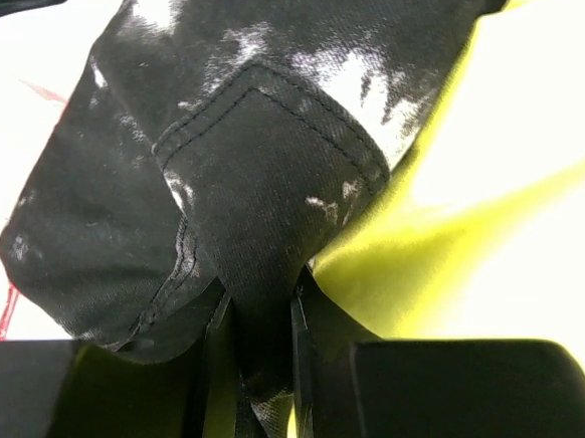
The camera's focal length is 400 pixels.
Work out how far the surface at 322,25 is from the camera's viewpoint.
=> Approx. 0.114 m.
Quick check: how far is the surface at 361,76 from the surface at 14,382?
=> Approx. 0.104 m.
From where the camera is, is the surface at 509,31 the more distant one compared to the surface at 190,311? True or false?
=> True.
